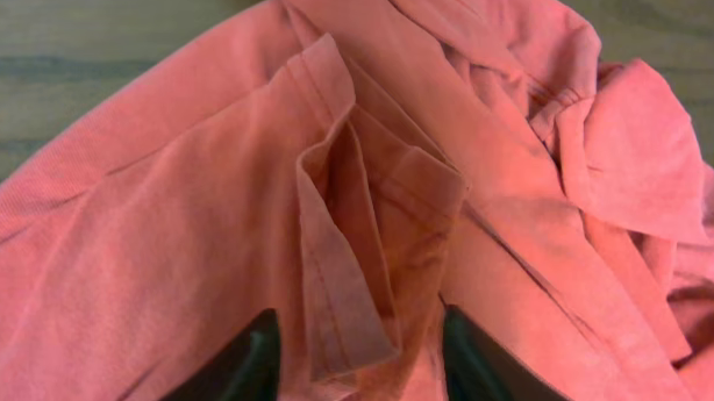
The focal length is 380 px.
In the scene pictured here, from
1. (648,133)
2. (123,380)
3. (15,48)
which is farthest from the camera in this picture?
(648,133)

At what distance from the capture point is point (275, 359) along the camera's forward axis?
92 mm

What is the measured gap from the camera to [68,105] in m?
0.13

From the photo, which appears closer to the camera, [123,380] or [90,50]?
[123,380]

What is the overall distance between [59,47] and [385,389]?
15.6cm

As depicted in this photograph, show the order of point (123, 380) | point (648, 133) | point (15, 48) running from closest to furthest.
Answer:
point (123, 380) → point (15, 48) → point (648, 133)

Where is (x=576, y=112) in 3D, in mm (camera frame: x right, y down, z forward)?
(84, -34, 144)

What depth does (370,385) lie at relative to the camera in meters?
0.11

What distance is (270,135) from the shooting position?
12.3 centimetres

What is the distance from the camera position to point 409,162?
0.403ft

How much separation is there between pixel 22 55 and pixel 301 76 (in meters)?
0.09

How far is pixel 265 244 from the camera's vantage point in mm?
117

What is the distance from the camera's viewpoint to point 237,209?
0.386ft

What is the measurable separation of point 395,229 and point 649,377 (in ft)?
0.37

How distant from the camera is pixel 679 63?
196mm

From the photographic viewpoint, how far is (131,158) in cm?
11.9

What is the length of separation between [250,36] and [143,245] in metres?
0.08

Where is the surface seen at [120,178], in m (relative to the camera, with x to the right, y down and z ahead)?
(-0.074, -0.007, 0.117)

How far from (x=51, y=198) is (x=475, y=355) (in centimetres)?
12.6

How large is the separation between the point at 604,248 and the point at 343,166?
0.11 m

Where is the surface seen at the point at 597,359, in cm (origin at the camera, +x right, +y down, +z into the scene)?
(8.9, 5.9, 13.8)

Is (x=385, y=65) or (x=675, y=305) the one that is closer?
(x=385, y=65)
